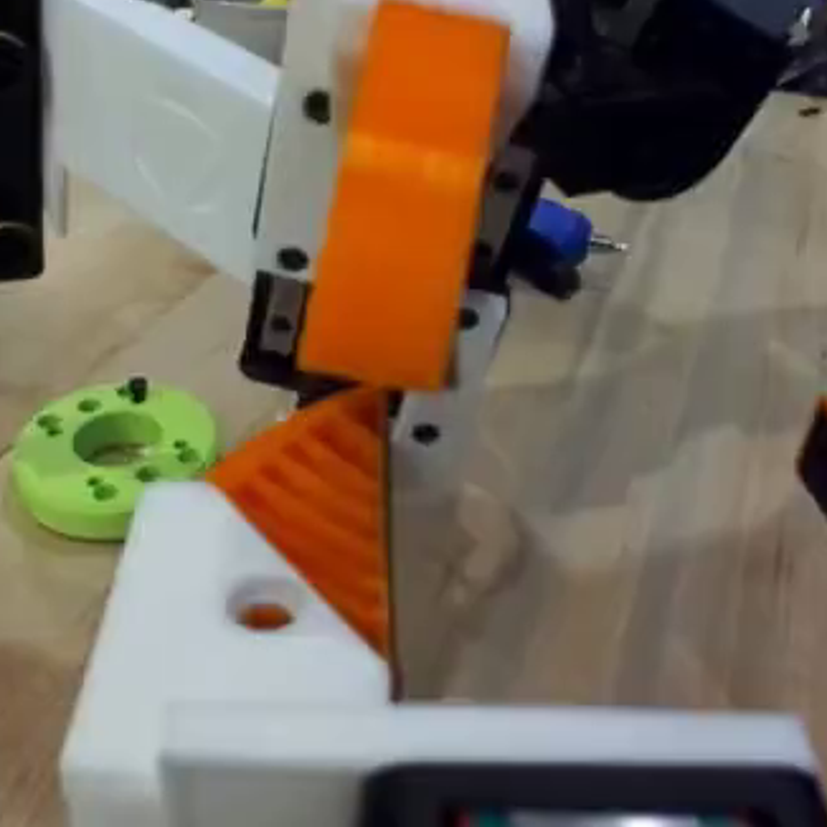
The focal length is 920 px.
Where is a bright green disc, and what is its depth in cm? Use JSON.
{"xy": [115, 437], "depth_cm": 42.0}
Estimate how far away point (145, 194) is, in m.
0.266
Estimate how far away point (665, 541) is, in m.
0.397
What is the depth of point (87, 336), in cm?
50.1
